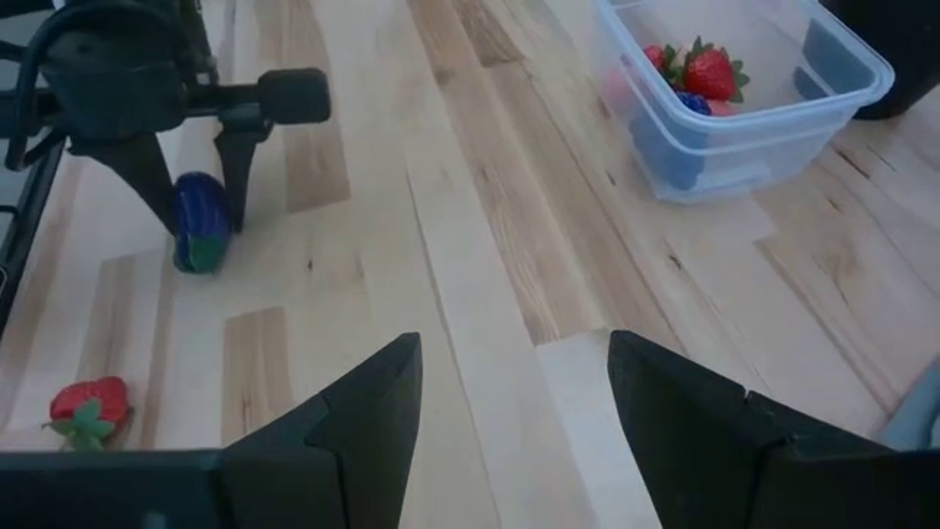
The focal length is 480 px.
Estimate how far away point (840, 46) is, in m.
0.270
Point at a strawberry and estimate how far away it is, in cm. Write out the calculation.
Location: (90, 409)
Opposite edges: (68, 388), (115, 430)
Apparent size = sqrt((115 - 68)^2 + (430 - 388)^2) = 63 px
Physical size: about 3.2 cm
Distance from the camera = focal length * physical size / apparent size = 480 * 3.2 / 63 = 24.4 cm
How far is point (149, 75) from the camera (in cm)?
22.2
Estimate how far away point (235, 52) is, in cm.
46.6
